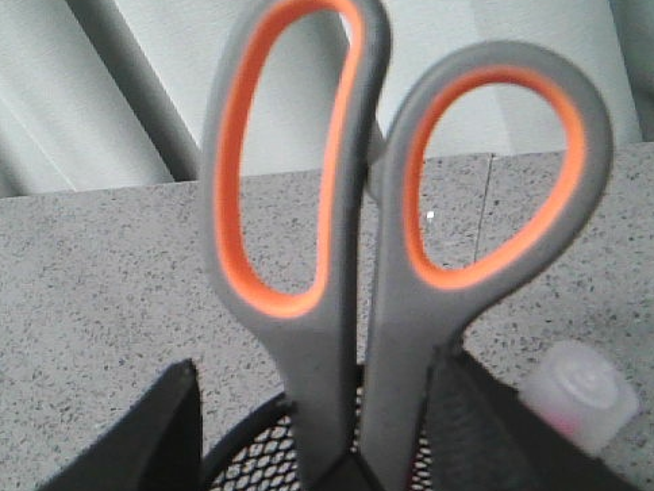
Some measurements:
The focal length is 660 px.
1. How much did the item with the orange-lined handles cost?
I can't tell its price from this photo.
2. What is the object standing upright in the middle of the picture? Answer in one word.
Scissors
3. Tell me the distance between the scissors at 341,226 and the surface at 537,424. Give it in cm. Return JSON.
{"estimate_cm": 5.2}
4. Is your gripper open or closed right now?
My gripper is open, with a gap between its two dark fingers.
